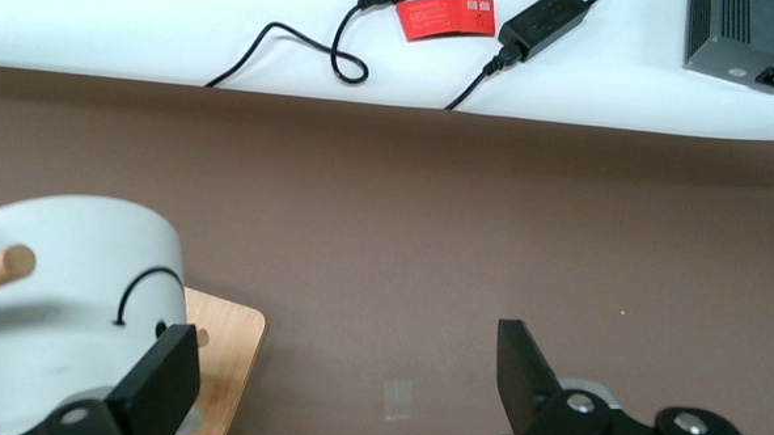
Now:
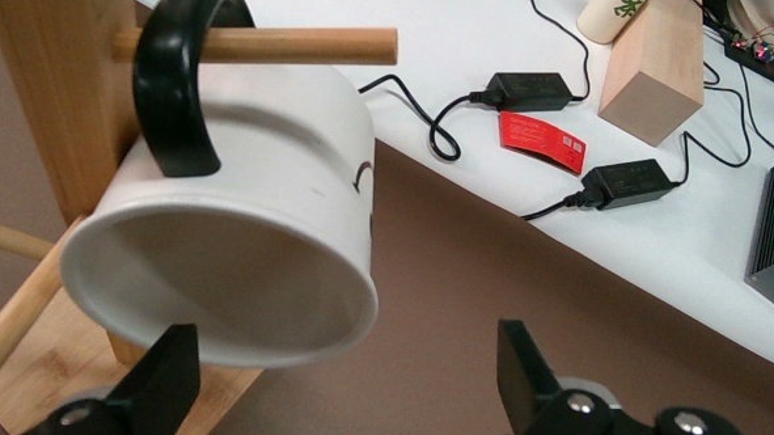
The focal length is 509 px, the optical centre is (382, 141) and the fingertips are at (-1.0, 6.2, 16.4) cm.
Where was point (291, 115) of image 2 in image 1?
[21, 300]
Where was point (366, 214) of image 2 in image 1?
[144, 337]
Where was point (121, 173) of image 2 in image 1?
out of view
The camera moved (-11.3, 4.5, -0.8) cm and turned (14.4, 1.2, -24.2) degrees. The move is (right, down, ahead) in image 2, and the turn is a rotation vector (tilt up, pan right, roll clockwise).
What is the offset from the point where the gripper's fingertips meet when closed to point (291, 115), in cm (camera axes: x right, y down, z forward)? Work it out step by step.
In image 1: (21, 300)
Lens distortion: small
Corrected for the turn = (21, 300) rotated by (-14.4, -1.2, 24.2) degrees = (-88, 265)
Disparity in x = -88 - 291 = -379 px
Pixels from centre = -88 - 382 = -470 px
Depth = (focal length * move right - pixels from centre * move ahead) / disparity = (509 * (-11.3) - (-470) * (-0.8)) / (-379) = (-5751.7 - 376) / (-379) = -6127.7 / (-379) = 16.2 cm
Right of the camera = (x - centre x) * depth / focal length = (291 - 382) * 16.2 / 509 = -2.9 cm
Down from the camera = (y - centre y) * depth / focal length = (115 - 141) * 16.2 / 509 = -0.8 cm
From the fingertips = (right, down, depth) - fingertips = (-2.9, -0.8, 16.2) - (-1.0, 6.2, 16.4) = (-1.9, -7.0, -0.2) cm
Is that point where the fingertips would close? no
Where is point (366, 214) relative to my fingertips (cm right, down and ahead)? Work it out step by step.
In image 1: (144, 337)
Lens distortion: small
Corrected for the turn = (144, 337) rotated by (-14.4, -1.2, 24.2) degrees = (8, 362)
Disparity in x = 8 - 366 = -358 px
Pixels from centre = 8 - 382 = -374 px
Depth = (focal length * move right - pixels from centre * move ahead) / disparity = (509 * (-11.3) - (-374) * (-0.8)) / (-358) = (-5751.7 - 299.2) / (-358) = -6050.9 / (-358) = 16.9 cm
Right of the camera = (x - centre x) * depth / focal length = (366 - 382) * 16.9 / 509 = -0.5 cm
Down from the camera = (y - centre y) * depth / focal length = (214 - 141) * 16.9 / 509 = 2.4 cm
From the fingertips = (right, down, depth) - fingertips = (-0.5, 2.4, 16.9) - (-1.0, 6.2, 16.4) = (0.5, -3.8, 0.5) cm
Is that point where the fingertips would close? no
